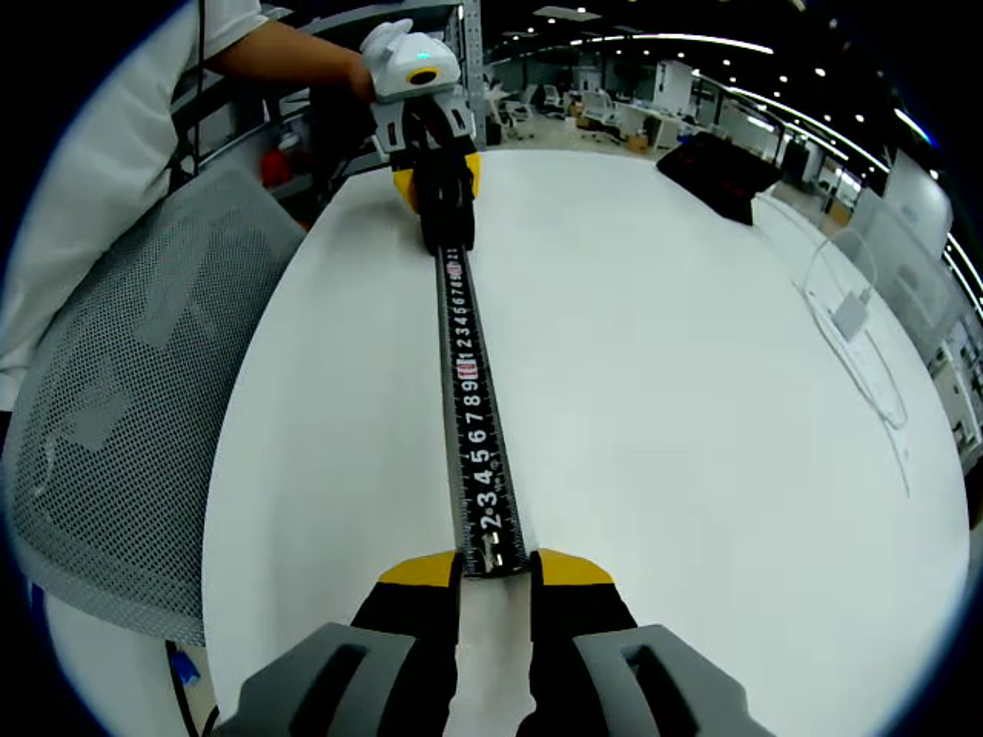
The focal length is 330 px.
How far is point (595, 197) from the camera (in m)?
0.337
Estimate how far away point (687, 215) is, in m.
0.330
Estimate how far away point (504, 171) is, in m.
0.392
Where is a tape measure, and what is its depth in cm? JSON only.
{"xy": [493, 545], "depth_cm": 11.3}
